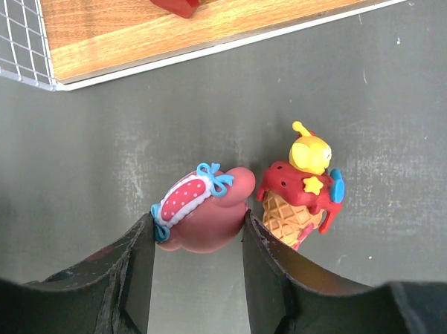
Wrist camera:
depth to the red-and-yellow ice-cream-cone toy at (298,193): 13 centimetres.
the red-and-yellow ice-cream-cone toy at (298,193) horizontal offset from tool tip: 4 centimetres right.
